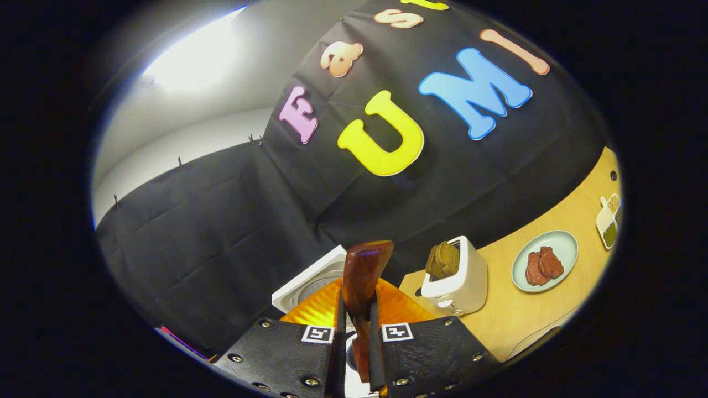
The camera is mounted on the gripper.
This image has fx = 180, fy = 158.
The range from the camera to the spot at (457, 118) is 430 mm.
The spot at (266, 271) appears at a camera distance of 811 mm.
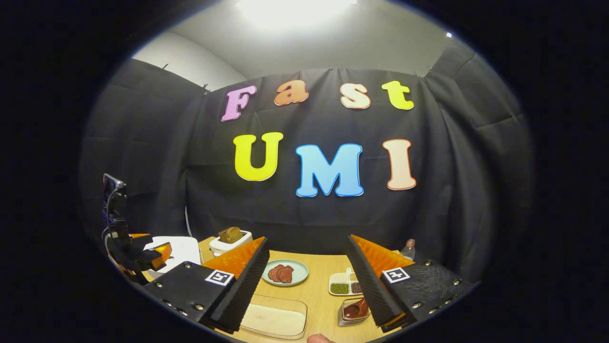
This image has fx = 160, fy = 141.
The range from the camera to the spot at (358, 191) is 730 mm.
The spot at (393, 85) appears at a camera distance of 794 mm.
